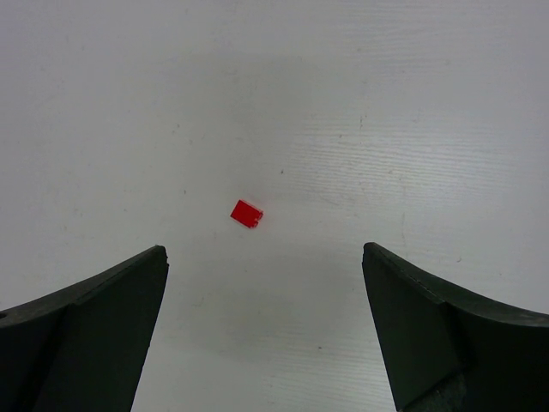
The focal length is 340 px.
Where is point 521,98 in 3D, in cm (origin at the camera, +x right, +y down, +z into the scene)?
(18.5, -8.3, 25.3)

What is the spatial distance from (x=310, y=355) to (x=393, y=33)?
26.9 cm

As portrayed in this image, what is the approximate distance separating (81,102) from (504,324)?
0.361m

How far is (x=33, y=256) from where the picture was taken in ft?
1.058

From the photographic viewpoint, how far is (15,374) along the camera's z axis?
0.063 metres

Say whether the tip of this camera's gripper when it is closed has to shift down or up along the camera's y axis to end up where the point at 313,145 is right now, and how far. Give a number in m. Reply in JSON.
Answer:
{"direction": "up", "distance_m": 0.071}

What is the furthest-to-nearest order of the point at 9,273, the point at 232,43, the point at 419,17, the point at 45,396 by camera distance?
the point at 9,273 → the point at 232,43 → the point at 419,17 → the point at 45,396

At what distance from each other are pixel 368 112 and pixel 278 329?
19.2 centimetres

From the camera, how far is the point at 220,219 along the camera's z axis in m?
0.291

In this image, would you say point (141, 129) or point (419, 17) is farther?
point (141, 129)

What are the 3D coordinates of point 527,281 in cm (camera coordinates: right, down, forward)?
(18.9, 5.5, 25.1)

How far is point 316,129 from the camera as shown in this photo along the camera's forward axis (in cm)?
27.8

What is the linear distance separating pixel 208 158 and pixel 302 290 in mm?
137

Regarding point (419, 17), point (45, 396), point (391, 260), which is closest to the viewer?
point (45, 396)

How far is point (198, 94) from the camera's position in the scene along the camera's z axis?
29.6 centimetres

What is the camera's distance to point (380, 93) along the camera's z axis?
270 mm

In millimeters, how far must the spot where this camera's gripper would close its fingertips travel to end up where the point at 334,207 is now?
138

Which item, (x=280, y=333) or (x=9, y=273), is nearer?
(x=280, y=333)

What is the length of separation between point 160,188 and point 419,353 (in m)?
0.259

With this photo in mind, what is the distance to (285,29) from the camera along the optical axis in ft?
0.931

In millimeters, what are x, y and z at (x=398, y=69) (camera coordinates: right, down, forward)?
(97, -111, 268)

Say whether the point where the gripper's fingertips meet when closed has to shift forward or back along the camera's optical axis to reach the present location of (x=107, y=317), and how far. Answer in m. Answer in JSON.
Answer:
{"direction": "back", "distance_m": 0.052}

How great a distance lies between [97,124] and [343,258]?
0.831ft

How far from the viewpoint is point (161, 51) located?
11.90 inches

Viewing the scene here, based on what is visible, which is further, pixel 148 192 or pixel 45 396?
pixel 148 192

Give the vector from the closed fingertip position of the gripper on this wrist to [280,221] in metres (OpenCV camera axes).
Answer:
(0.008, -0.009, 0.134)

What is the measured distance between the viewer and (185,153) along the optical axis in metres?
0.297
